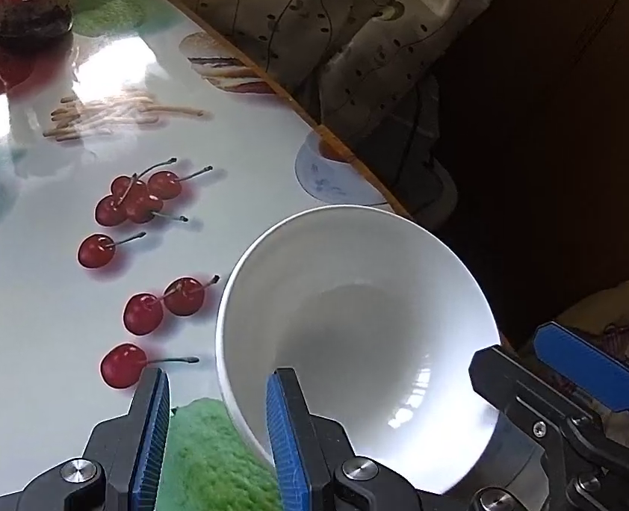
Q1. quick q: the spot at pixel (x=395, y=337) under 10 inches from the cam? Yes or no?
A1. yes

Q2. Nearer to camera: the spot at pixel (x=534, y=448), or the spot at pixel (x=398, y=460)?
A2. the spot at pixel (x=398, y=460)

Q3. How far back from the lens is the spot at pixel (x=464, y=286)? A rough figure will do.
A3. 7 inches

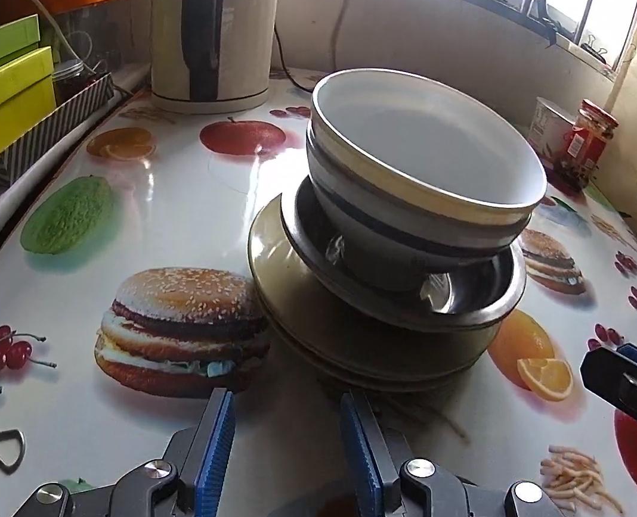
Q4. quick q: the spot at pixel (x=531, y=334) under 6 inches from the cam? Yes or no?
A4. no

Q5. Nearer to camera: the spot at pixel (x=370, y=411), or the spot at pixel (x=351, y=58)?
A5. the spot at pixel (x=370, y=411)

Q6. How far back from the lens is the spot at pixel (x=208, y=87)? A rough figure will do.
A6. 14 inches

